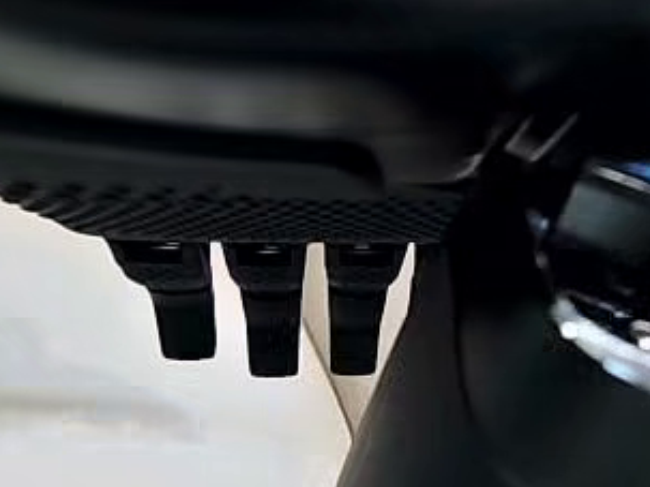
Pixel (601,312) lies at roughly 2.4 inches from the camera.
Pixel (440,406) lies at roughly 2.8 inches from the camera.
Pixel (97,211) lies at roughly 3.2 inches from the camera.
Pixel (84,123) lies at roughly 2.5 inches from the camera.
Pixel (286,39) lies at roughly 2.1 inches from the camera.
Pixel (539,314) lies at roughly 2.4 inches from the camera.
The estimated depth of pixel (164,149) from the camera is 2.6 inches.
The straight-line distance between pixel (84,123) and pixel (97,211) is 0.7 inches.
